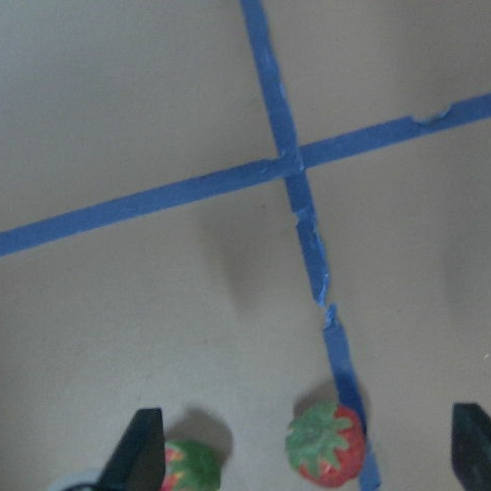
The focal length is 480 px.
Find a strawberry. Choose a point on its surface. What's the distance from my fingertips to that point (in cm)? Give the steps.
Where the fingertips would meet: pixel (304, 418), depth ≈ 16.0 cm
Strawberry: pixel (324, 442), depth ≈ 18.4 cm
Forward = object depth - fingertip depth = 18.4 - 16.0 = 2.4 cm
Right of the fingertips ≈ 1.0 cm
Down from the fingertips ≈ 1.8 cm
Total distance = √(forward² + right² + down²) = √(2.4² + 1.0² + 1.8²) = 3.2 cm
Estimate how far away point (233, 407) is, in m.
0.211
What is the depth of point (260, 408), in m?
0.210
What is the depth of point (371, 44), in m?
0.200
